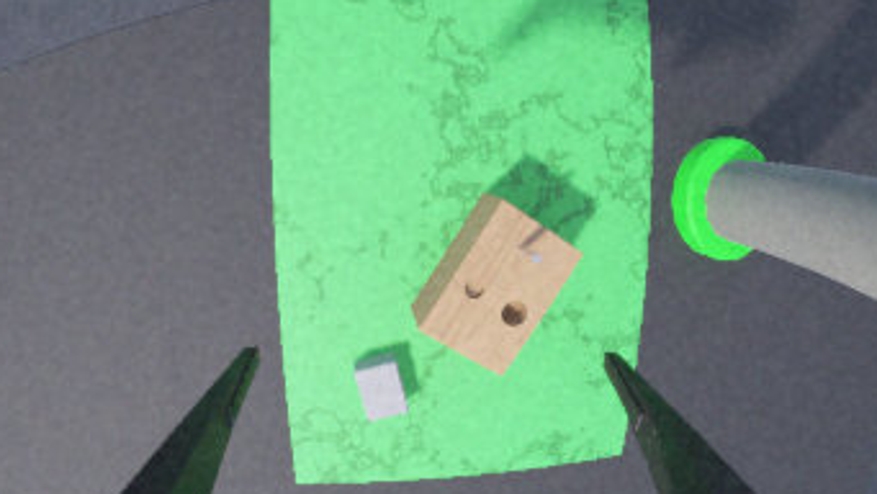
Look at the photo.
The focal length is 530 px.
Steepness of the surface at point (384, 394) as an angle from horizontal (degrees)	0
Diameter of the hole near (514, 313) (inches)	0.6
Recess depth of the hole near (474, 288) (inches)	0.2
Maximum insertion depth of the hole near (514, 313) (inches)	0.5
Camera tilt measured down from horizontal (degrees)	76
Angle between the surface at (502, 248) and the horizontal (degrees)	0
